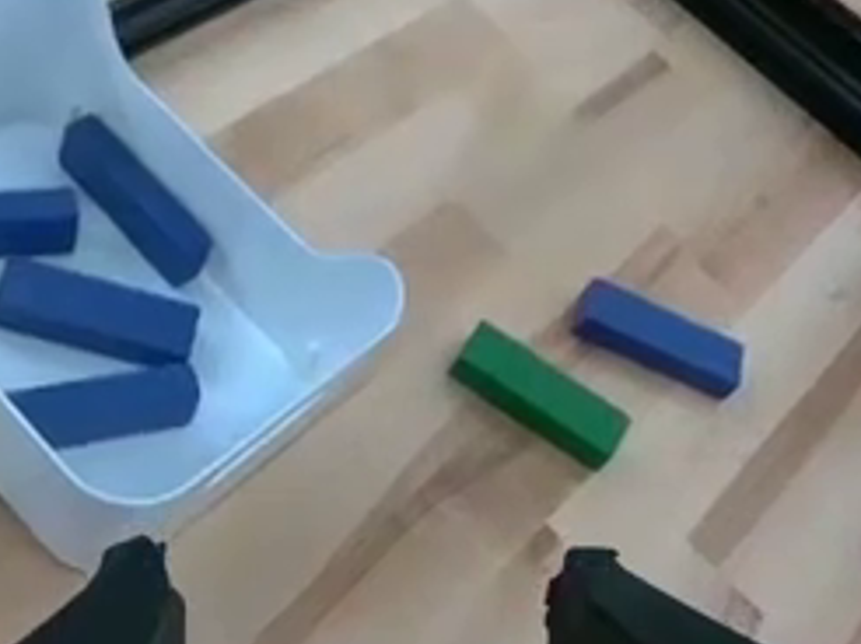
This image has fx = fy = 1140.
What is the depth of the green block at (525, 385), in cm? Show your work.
Real span ≈ 7.2 cm
Endpoints: (467, 347), (615, 446)
Apparent span = √((615 - 467)² + (446 - 347)²) = 178 px
Depth = focal length × real span / apparent span = 1140 × 7.2 / 178 = 46.1 cm
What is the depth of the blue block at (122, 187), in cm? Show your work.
Real span ≈ 7.8 cm
Endpoints: (67, 128), (198, 268)
Apparent span = √((198 - 67)² + (268 - 128)²) = 192 px
Depth = focal length × real span / apparent span = 1140 × 7.8 / 192 = 46.3 cm
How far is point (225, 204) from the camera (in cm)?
42.6
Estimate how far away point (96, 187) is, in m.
0.449
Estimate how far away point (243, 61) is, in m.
0.530
